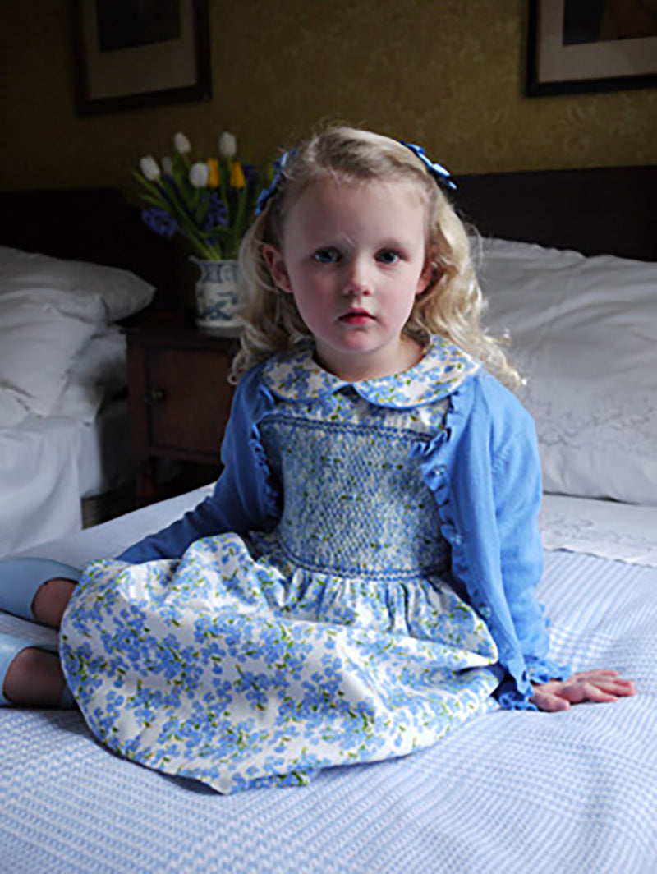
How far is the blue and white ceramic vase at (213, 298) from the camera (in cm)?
239.1
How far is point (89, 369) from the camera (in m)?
2.502
